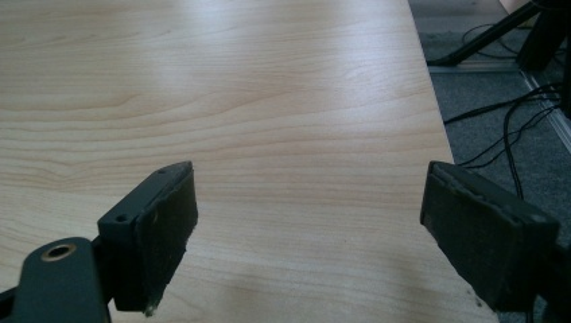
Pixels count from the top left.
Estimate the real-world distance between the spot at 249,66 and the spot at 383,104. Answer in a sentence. A string stretched from the spot at 249,66 to the spot at 383,104 would measure 102mm.
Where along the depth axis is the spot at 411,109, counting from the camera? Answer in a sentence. From the lens, the spot at 411,109 is about 169mm away.
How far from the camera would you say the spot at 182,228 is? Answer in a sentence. The spot at 182,228 appears at a camera distance of 86mm.
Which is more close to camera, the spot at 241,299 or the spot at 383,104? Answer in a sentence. In the comparison between the spot at 241,299 and the spot at 383,104, the closer to the camera is the spot at 241,299.
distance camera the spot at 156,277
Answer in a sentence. The spot at 156,277 is at a depth of 71mm.
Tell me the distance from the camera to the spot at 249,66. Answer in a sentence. The scene depth at the spot at 249,66 is 218mm.
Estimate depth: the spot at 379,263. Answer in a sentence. The camera's distance to the spot at 379,263 comes out to 116mm.
